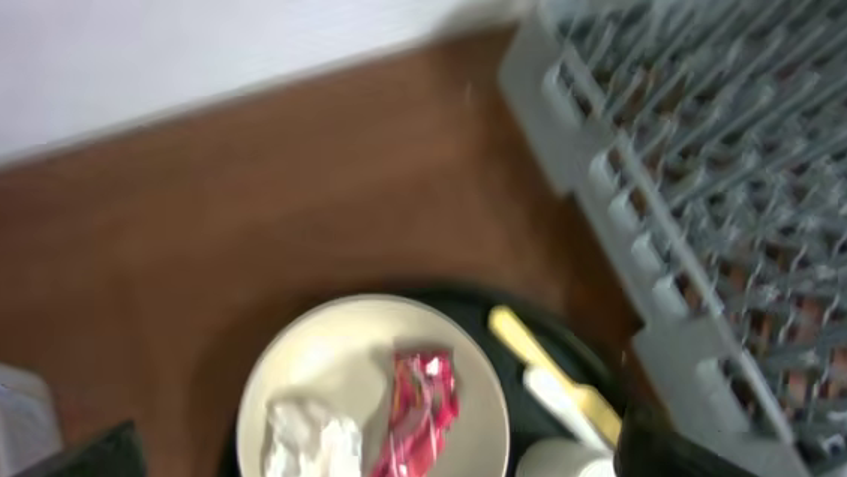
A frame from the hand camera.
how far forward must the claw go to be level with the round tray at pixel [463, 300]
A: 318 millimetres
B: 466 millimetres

A: 318 millimetres

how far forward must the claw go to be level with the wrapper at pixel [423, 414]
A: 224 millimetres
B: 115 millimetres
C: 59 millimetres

A: 224 millimetres

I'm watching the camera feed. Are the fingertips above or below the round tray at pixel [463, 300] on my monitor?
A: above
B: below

B: below

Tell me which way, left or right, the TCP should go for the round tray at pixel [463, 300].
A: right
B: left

A: right

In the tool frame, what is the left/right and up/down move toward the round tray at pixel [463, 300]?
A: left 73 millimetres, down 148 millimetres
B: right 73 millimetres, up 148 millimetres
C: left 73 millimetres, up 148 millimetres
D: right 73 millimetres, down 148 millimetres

D: right 73 millimetres, down 148 millimetres

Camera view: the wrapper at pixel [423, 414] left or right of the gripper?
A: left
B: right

B: right

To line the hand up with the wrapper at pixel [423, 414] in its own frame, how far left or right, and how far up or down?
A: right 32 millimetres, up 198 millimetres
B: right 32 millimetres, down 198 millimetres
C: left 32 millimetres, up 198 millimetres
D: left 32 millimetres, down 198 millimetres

B: right 32 millimetres, down 198 millimetres

